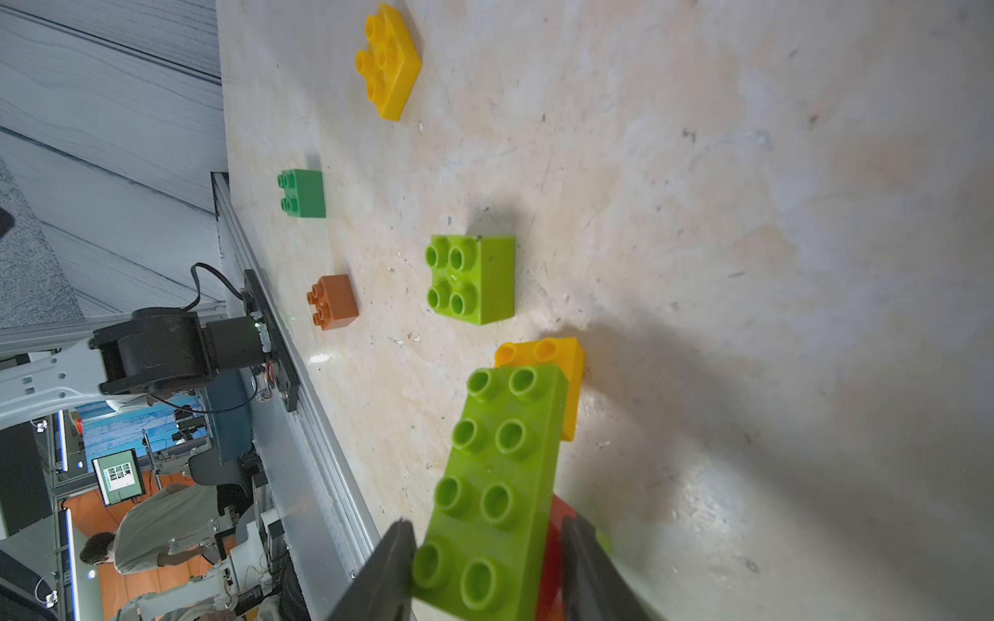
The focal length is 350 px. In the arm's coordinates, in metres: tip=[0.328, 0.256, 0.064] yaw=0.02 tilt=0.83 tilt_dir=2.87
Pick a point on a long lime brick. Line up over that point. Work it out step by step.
Long lime brick: pixel (499, 484)
Where the gripper would land: (492, 528)
Error right in the image ≈ 0.004 m
Error up in the image ≈ 0.016 m
Image right, in the arm's axes = (cos(yaw), sin(yaw)) = (cos(0.02), sin(0.02)) = (1.000, 0.020)
Image up, in the arm's axes = (-sin(yaw), cos(yaw)) = (-0.020, 1.000)
Move = error right × image right + error up × image up = 0.004 × (1.000, 0.020) + 0.016 × (-0.020, 1.000) = (0.004, 0.016) m
New position = tip + move = (0.328, 0.256) + (0.004, 0.016) = (0.332, 0.272) m
Length of the move = √(0.004² + 0.016²) = 0.016 m
Lined up to begin with (within 0.02 m)? 0.016 < 0.02, so yes
